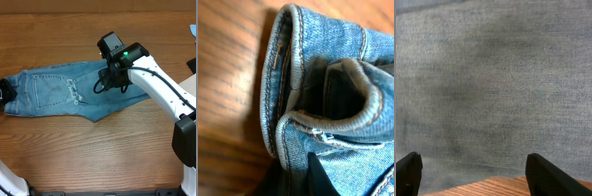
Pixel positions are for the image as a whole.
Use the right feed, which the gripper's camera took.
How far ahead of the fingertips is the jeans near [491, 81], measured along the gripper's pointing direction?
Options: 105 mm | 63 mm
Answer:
105 mm
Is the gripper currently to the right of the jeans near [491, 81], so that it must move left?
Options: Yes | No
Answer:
No
